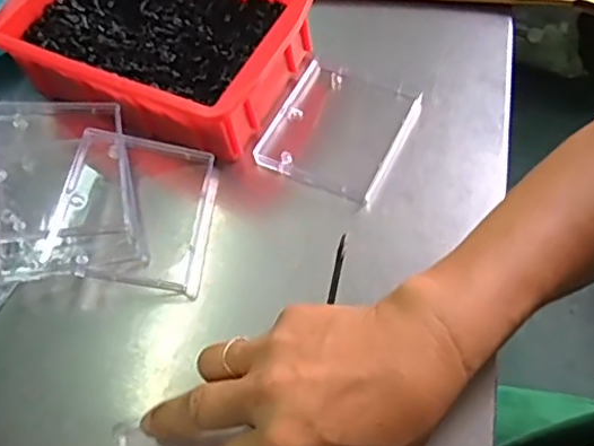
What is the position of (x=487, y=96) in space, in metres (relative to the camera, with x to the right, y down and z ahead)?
(0.136, -0.091, 0.444)

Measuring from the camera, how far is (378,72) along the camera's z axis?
45.6 cm

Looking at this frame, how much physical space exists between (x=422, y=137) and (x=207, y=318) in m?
0.19

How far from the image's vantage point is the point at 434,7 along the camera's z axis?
48.9 centimetres

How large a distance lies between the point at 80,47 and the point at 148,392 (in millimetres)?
246

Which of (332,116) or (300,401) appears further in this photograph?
(332,116)

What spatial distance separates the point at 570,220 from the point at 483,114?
143 millimetres

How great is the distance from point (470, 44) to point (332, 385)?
0.30 m

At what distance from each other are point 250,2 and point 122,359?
0.26m

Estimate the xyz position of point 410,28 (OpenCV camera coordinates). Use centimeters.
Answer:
(8.8, -15.0, 48.0)

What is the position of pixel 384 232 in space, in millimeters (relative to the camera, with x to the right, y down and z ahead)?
(55, 5, 399)

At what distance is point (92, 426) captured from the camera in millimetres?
364

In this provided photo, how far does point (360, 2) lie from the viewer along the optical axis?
0.50m

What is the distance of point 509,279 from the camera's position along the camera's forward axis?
30.1 centimetres

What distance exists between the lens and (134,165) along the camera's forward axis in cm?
43.2

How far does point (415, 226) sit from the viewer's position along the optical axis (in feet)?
1.31

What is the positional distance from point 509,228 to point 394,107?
0.15 meters

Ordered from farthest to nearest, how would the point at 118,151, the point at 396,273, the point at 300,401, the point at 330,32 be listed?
the point at 330,32, the point at 118,151, the point at 396,273, the point at 300,401

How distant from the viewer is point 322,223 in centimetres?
40.9

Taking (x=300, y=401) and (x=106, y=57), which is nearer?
(x=300, y=401)

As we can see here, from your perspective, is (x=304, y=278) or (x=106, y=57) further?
(x=106, y=57)

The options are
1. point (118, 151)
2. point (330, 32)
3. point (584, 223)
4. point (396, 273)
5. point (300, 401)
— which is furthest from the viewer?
point (330, 32)

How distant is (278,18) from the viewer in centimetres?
44.4
